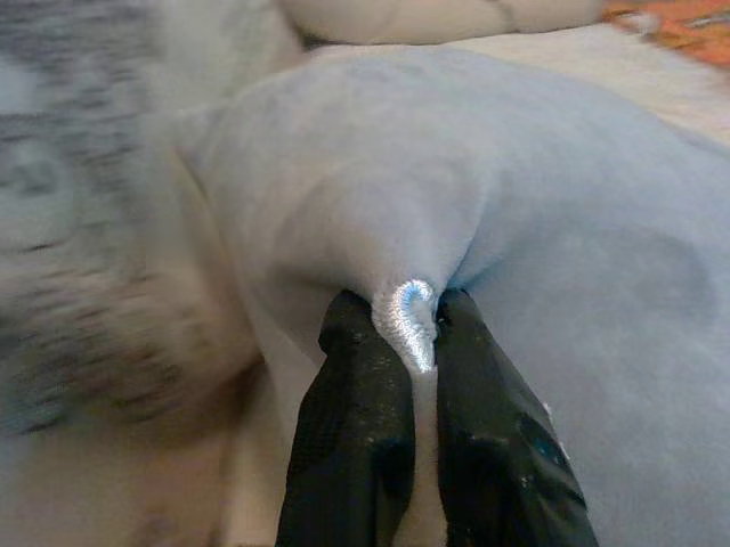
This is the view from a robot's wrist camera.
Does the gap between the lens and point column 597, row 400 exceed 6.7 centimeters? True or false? true
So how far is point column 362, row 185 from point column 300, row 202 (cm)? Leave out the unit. 2.2
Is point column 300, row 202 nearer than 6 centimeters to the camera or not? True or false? false
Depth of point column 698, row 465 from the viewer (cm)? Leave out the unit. 9.3
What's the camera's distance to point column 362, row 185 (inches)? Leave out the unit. 3.8
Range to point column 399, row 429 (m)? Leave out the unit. 0.062
